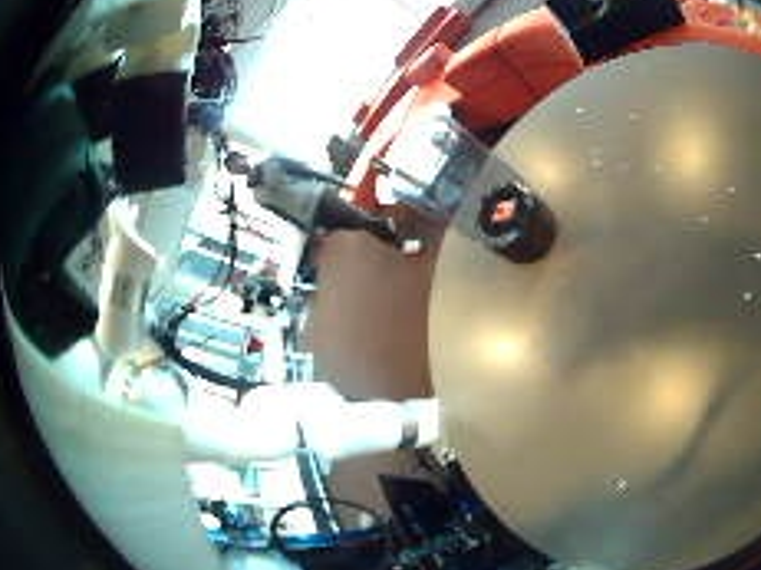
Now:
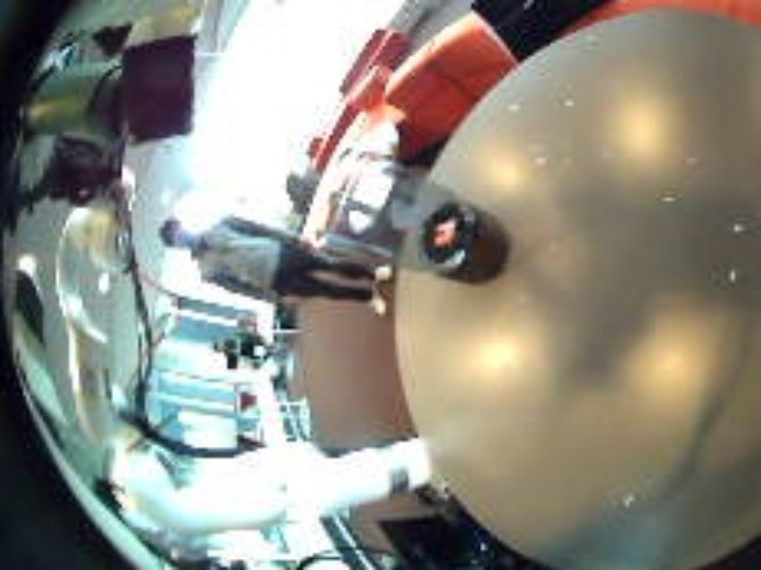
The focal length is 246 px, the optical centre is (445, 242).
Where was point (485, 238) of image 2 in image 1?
[539, 223]
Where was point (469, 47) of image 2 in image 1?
[536, 42]
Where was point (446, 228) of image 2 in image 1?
[505, 207]
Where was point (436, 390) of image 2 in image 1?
[459, 357]
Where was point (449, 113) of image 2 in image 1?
[506, 102]
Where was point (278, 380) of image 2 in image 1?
[288, 331]
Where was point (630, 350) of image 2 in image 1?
[649, 348]
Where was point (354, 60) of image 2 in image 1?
[413, 34]
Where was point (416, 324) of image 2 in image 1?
[455, 290]
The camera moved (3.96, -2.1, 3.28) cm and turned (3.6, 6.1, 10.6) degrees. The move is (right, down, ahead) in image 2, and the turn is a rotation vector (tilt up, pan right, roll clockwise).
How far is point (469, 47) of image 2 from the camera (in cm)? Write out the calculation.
In image 1: (536, 42)
Lens distortion: too large to triangulate
Depth ≈ 103.9 cm
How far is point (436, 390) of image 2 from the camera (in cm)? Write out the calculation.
In image 1: (459, 357)
Lens distortion: too large to triangulate
Depth ≈ 39.9 cm
